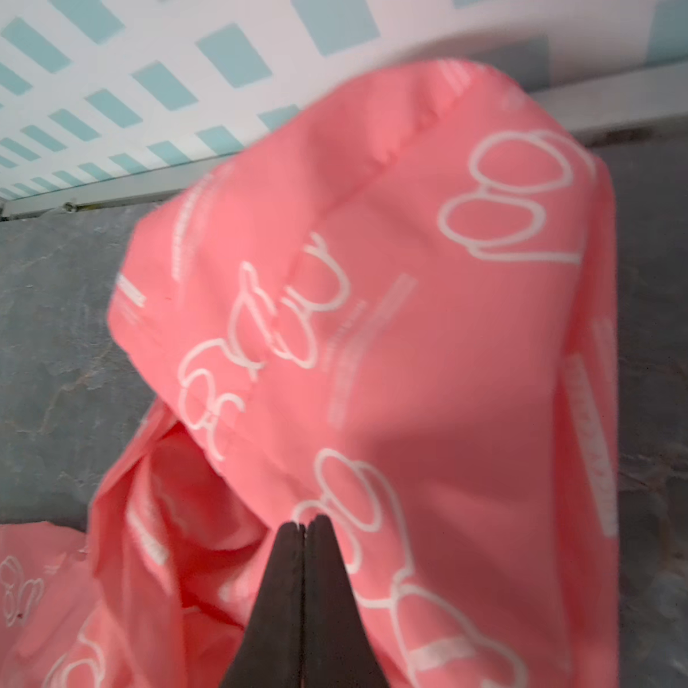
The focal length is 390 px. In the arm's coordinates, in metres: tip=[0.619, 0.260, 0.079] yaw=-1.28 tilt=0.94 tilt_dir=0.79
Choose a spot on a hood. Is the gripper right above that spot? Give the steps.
Hood: pixel (383, 297)
Spot straight below the gripper: (396, 531)
Offset right in the image ≈ 0.024 m, after correcting for the viewing angle (in raw pixels, the point is left of the landing spot)
Offset up in the image ≈ 0.061 m
Image right, in the arm's axes = (cos(yaw), sin(yaw)) = (cos(-1.28), sin(-1.28)) = (0.287, -0.958)
Image up, in the arm's axes = (-sin(yaw), cos(yaw)) = (0.958, 0.287)
Move = offset right * image right + offset up * image up = 0.024 * (0.287, -0.958) + 0.061 * (0.958, 0.287) = (0.065, -0.005) m
Target = tip + move = (0.619, 0.260) + (0.065, -0.005) = (0.684, 0.255) m
Distance to move = sqrt(0.065^2 + (-0.005)^2) = 0.065 m
Lined up (within 0.02 m)? 0.065 >= 0.02, so no
